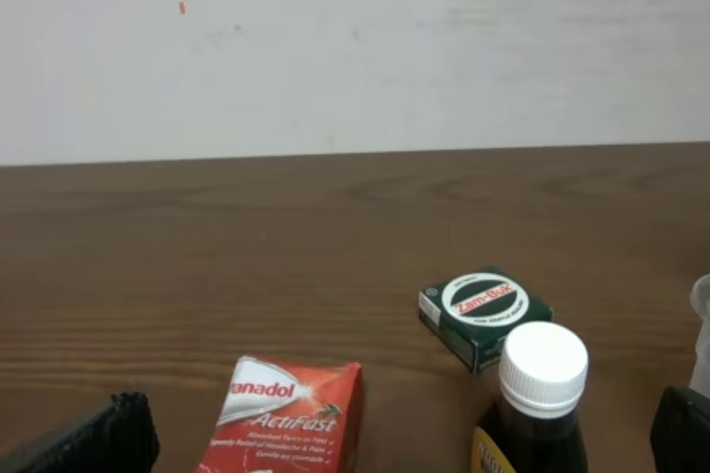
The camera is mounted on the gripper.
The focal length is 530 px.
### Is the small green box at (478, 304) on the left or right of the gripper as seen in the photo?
right

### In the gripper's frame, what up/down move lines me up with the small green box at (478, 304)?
down 12 centimetres

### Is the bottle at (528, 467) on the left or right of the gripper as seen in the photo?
right

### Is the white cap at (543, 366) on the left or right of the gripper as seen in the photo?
right

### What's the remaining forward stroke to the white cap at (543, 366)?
7 centimetres

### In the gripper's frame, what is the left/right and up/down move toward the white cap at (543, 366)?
right 5 centimetres and down 5 centimetres

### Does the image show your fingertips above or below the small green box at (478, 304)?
below

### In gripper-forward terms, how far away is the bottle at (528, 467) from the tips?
7 centimetres

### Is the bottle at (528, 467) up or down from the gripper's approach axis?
down

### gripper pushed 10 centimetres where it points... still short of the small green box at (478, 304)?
yes

